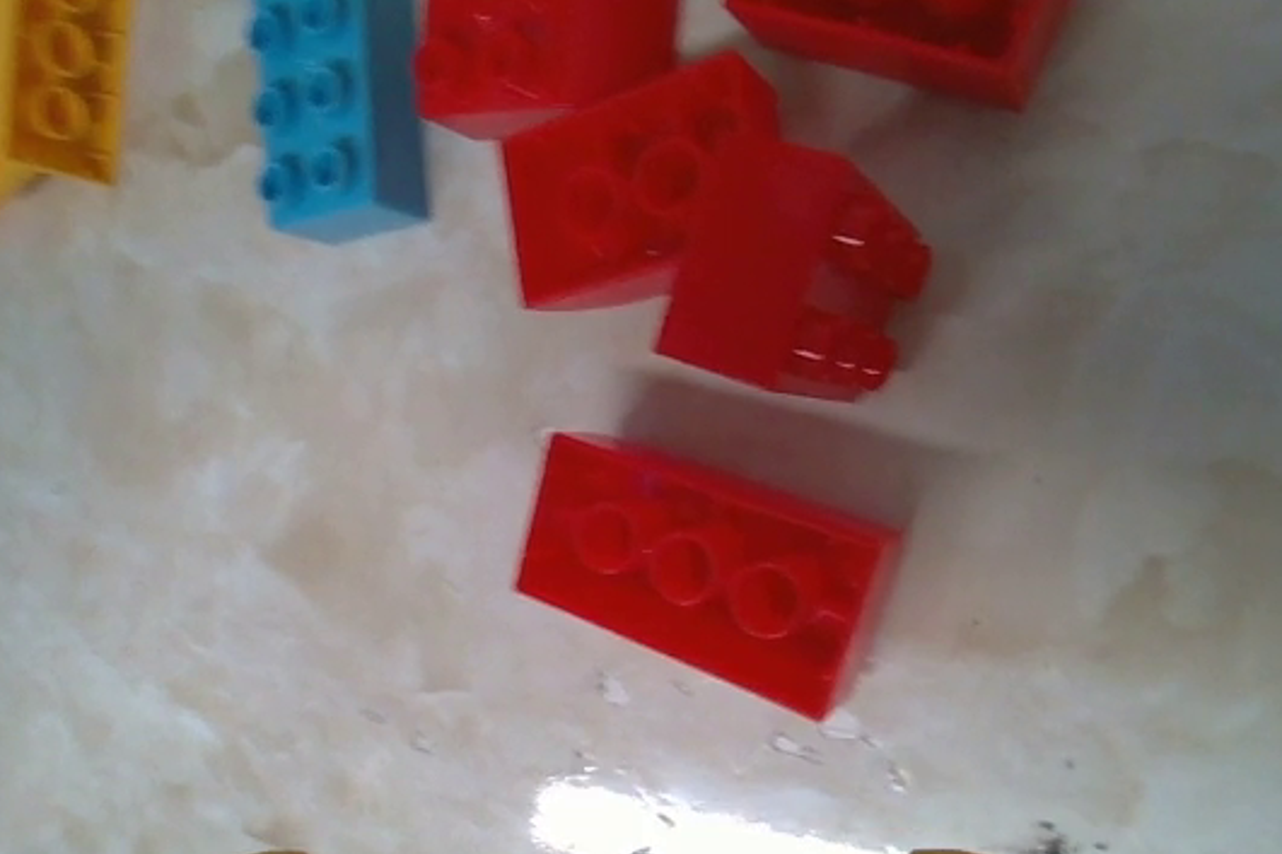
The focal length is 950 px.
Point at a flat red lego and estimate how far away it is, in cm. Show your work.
Position in the image: (706, 570)
Opposite edges: (534, 504), (871, 631)
Size in pixels = sqrt((871 - 534)^2 + (631 - 504)^2) = 360 px
Physical size: about 6.5 cm
Distance = focal length * physical size / size in pixels = 950 * 6.5 / 360 = 17.2 cm
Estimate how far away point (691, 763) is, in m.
0.193
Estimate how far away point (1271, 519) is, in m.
0.142
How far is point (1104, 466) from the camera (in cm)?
15.2
